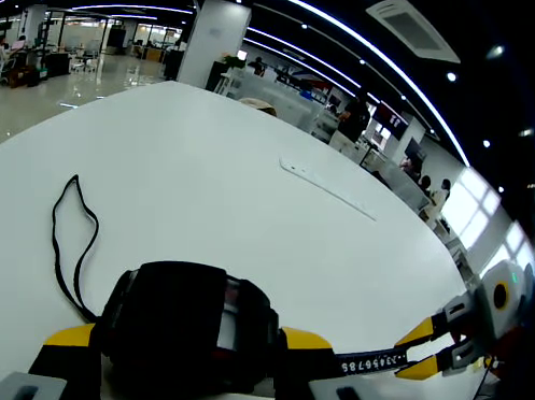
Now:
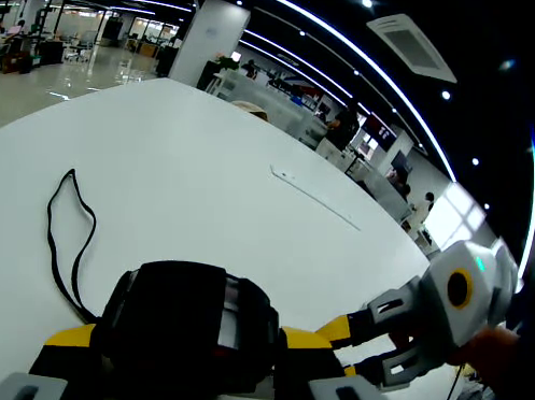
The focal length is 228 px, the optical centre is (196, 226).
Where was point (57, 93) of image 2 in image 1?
[67, 103]
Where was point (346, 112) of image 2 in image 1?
[355, 103]
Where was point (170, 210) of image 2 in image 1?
[174, 209]
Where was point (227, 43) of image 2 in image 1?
[232, 42]
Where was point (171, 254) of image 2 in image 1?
[174, 252]
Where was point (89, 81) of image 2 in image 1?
[99, 90]
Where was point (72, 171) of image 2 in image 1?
[76, 177]
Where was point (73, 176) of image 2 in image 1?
[77, 182]
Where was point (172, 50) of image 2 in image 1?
[178, 53]
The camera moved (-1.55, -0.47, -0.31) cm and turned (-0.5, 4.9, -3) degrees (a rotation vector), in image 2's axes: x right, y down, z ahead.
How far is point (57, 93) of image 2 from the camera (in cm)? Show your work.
Match in image 1: (67, 103)
Lens distortion: too large to triangulate
Estimated depth ≈ 214.1 cm
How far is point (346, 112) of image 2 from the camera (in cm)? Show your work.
Match in image 1: (355, 103)
Lens distortion: too large to triangulate
Estimated depth ≈ 222.3 cm
